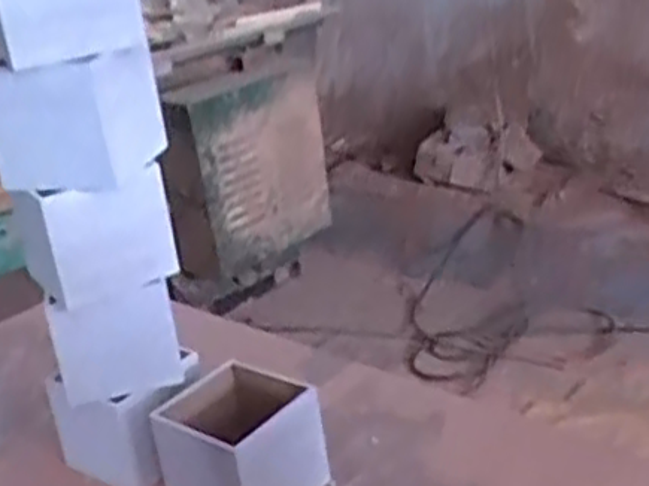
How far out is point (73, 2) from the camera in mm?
745

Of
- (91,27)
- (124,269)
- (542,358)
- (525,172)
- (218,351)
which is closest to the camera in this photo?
(91,27)

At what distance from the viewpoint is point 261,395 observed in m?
0.905

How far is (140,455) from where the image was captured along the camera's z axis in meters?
0.913

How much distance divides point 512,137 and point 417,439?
2075 millimetres

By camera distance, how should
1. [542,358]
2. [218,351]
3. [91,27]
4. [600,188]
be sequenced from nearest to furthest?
1. [91,27]
2. [218,351]
3. [542,358]
4. [600,188]

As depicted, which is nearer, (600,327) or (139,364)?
(139,364)

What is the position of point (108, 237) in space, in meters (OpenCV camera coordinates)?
(-0.194, -0.005, 0.828)

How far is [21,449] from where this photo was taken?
1028mm

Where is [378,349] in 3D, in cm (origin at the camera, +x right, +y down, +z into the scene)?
(14.6, 29.0, 251.0)

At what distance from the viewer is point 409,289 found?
9.409 feet

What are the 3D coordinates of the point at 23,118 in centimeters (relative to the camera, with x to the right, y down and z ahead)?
(-26.0, -10.8, 79.9)

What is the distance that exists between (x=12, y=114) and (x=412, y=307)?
2.224m

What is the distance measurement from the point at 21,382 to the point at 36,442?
5.28 inches

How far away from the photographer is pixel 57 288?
33.79 inches

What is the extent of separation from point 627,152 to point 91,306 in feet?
6.251

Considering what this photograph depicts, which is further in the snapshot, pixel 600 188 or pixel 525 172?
pixel 525 172

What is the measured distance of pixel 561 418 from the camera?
207.8cm

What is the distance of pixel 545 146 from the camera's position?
2.780 meters

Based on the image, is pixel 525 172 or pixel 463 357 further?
pixel 525 172

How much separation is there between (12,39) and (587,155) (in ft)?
7.153

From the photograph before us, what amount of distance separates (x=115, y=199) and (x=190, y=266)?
2.074 metres

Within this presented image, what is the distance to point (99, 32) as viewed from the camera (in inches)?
30.42
